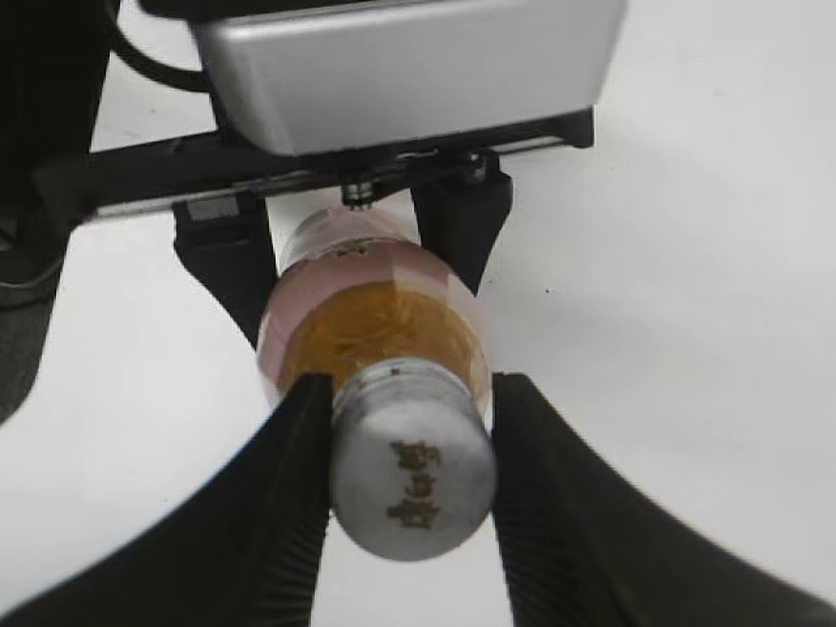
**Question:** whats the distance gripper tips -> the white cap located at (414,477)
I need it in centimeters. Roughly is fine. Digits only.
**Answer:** 2

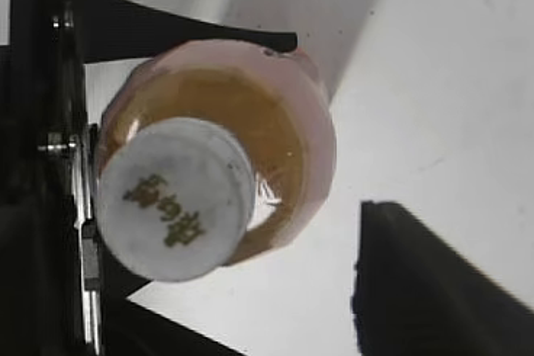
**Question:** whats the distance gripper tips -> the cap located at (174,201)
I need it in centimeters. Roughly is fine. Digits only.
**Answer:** 1

